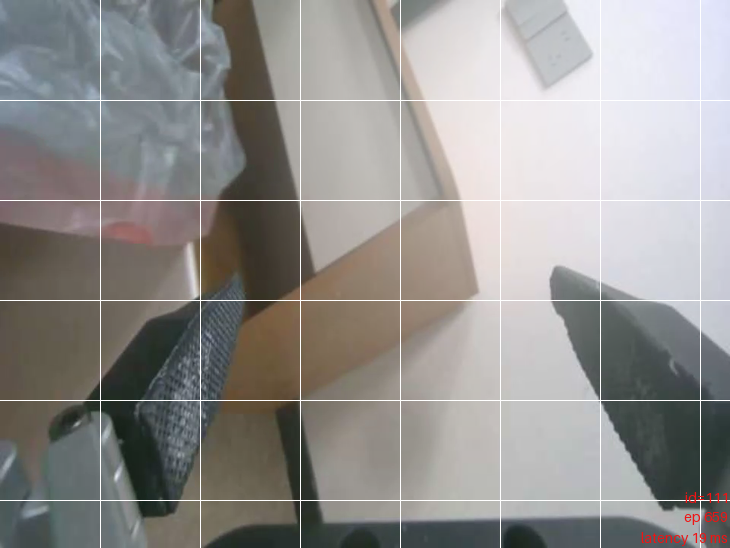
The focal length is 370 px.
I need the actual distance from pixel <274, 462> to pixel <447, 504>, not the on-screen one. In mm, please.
329
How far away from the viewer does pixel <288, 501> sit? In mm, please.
712
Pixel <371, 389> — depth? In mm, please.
709
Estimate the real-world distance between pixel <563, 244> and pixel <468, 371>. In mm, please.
232
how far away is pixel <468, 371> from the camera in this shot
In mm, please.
652
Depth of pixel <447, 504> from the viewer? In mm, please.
627
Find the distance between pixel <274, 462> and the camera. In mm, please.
712
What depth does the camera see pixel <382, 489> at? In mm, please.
670
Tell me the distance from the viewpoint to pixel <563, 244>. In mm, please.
633
